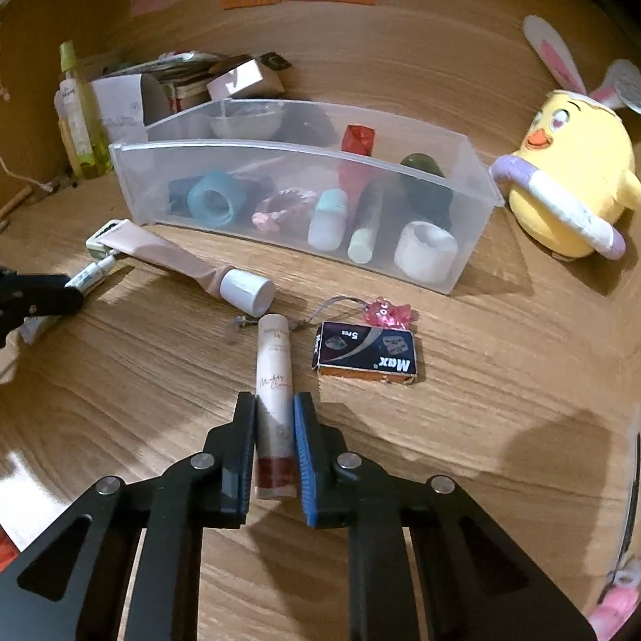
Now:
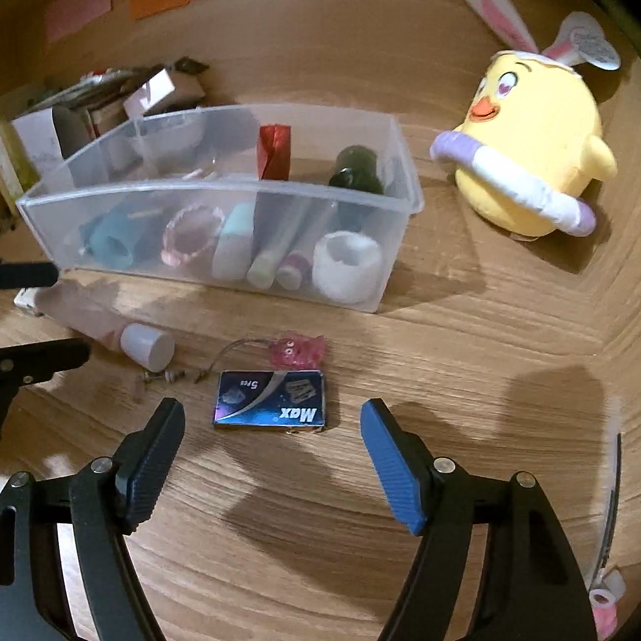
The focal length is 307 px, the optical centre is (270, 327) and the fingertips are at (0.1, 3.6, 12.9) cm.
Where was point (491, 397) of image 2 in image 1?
[541, 378]
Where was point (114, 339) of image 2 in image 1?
[214, 280]
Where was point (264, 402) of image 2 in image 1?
[364, 351]
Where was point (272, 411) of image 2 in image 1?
[372, 359]
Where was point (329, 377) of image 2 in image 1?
[414, 340]
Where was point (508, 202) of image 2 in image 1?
[555, 221]
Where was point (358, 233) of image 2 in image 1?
[436, 225]
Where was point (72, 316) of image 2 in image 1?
[163, 257]
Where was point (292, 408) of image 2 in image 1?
[389, 358]
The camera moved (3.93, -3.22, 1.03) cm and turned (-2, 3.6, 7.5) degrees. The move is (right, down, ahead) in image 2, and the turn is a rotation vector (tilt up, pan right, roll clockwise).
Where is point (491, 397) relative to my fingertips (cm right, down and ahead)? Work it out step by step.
Same point in image 1: (541, 378)
Lens distortion: too large to triangulate
Depth ≈ 12.8 cm
Right of the camera ≈ 11.6 cm
Down from the camera ≈ 3.7 cm
Offset = (right, down, depth) - fingertips = (11.6, 3.7, 12.8) - (0.1, 3.6, 12.9) = (11.5, 0.1, -0.1) cm
Between the fingers? no
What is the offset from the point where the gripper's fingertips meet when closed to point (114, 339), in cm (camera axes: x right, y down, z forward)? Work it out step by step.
Same point in image 1: (214, 280)
Lens distortion: too large to triangulate
Depth ≈ 14.7 cm
Right of the camera ≈ -8.3 cm
Down from the camera ≈ 0.6 cm
Offset = (right, down, depth) - fingertips = (-8.3, 0.6, 14.7) - (0.1, 3.6, 12.9) = (-8.4, -3.0, 1.8) cm
Between the fingers? no
